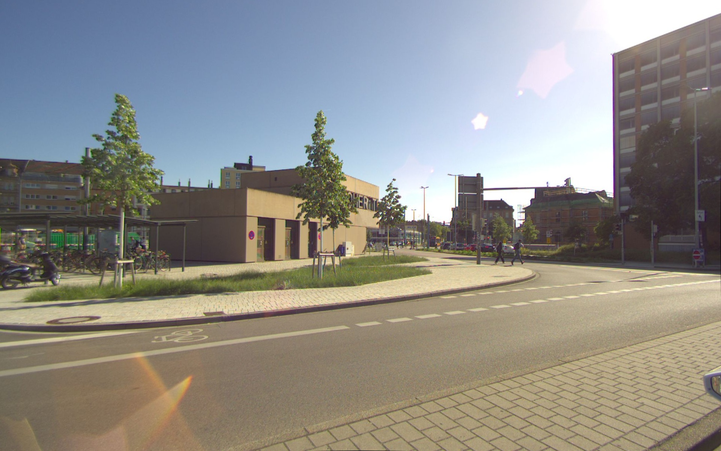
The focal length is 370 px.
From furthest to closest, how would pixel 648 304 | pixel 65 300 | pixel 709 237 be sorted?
1. pixel 709 237
2. pixel 65 300
3. pixel 648 304

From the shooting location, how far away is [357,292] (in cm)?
982

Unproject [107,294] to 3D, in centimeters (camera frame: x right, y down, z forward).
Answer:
(-713, 176, 1032)

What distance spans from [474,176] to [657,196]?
37.7m

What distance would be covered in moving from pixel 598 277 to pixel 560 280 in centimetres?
274

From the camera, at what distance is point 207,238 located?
24.5 meters

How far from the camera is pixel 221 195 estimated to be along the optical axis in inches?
946

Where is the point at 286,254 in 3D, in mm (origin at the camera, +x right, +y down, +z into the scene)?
(-5726, 1908, 27711)

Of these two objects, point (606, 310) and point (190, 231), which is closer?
point (606, 310)

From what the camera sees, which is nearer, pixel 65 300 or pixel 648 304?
pixel 648 304

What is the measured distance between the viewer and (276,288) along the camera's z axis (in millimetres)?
10791

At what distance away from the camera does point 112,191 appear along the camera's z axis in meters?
11.4

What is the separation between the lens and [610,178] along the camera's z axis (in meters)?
73.8

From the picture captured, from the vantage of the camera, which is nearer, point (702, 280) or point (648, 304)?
point (648, 304)

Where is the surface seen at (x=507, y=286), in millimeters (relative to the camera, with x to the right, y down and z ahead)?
(4534, 1751, 11603)

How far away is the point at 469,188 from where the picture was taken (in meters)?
26.5

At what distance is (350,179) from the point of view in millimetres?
36685

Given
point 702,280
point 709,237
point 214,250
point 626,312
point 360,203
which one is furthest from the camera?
point 709,237

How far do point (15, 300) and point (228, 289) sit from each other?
4993mm

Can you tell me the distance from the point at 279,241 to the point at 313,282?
1512 centimetres

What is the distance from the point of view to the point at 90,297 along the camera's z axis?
9.61 meters

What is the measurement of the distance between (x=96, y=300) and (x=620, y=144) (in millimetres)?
87233

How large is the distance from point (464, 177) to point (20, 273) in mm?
24029
